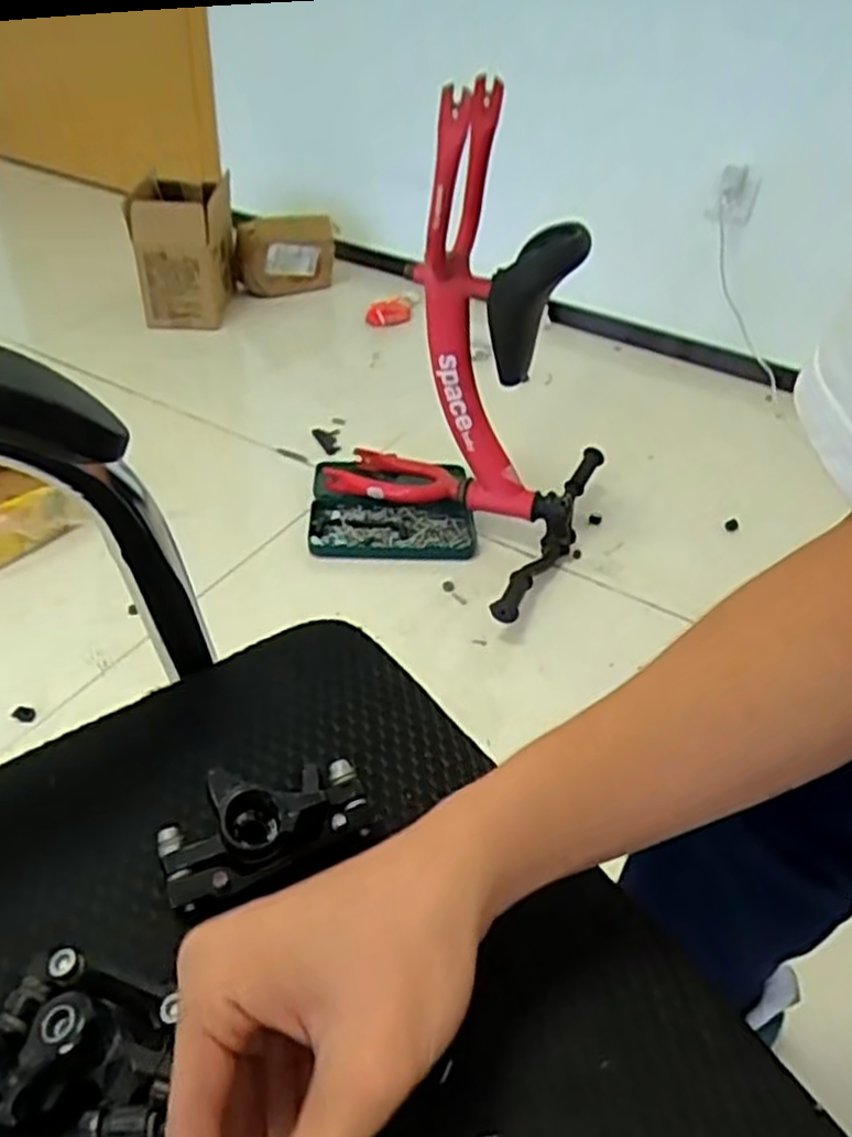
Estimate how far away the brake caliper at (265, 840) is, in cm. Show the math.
Edges: (161, 870), (357, 772)
Actual size ≈ 9.0 cm
Apparent size = sqrt((357 - 161)^2 + (870 - 772)^2) = 219 px
Focal length ≈ 830 px
Distance = focal length * actual size / apparent size = 830 * 9.0 / 219 = 34.1 cm
